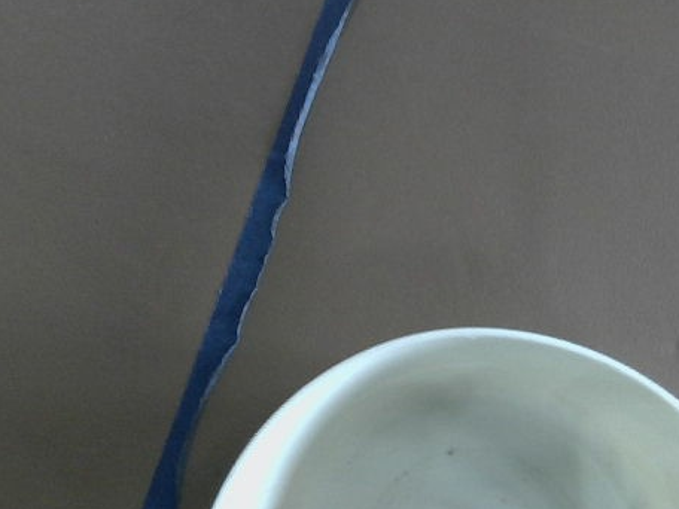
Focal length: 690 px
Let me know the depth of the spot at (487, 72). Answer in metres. Around 0.203 m.
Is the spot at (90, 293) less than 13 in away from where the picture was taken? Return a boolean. True
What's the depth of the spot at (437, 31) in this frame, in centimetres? The spot at (437, 31) sits about 20.7 cm away.
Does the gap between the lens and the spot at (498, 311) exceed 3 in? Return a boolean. True
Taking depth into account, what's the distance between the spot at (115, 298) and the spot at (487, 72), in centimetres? Looks like 12.9 cm.
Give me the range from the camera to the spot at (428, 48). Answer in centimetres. Depth: 20.7 cm.
